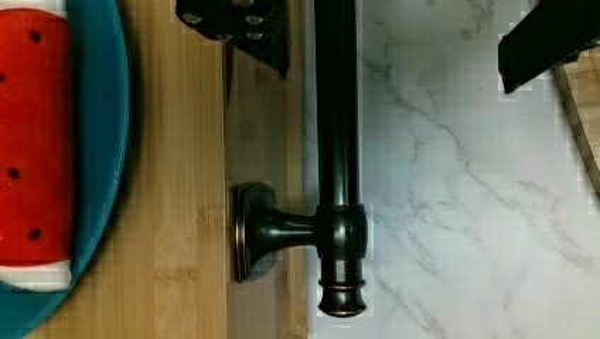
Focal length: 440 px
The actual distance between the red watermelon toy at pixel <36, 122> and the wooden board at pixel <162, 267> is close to 8 centimeters.
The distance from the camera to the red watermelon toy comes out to 18 centimeters.
